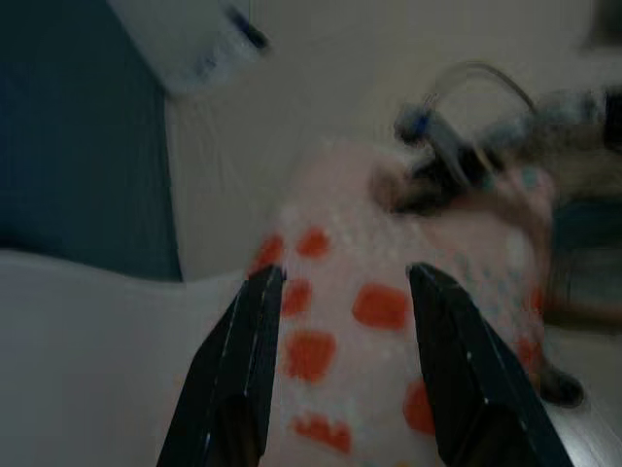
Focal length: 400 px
**Question:** 200 millimeters: is the pillow seen at (370, 320) farther than that from the camera? Yes or no?
**Answer:** yes

**Question:** Report the depth value at pixel (416, 445).
**Answer:** 333 millimeters

**Question:** Depth to pixel (360, 320), please.
**Answer:** 426 millimeters

**Question:** What's the range from the camera to pixel (498, 167)?
**Answer:** 482 millimeters

**Question:** What's the depth to pixel (339, 247)?
**Answer:** 496 millimeters

**Question:** Which one is closer to the lens, pixel (496, 433) or pixel (468, 167), in this image?
**Answer:** pixel (496, 433)

**Question:** I want to know how far pixel (402, 136) is from the camera.
**Answer:** 523 millimeters

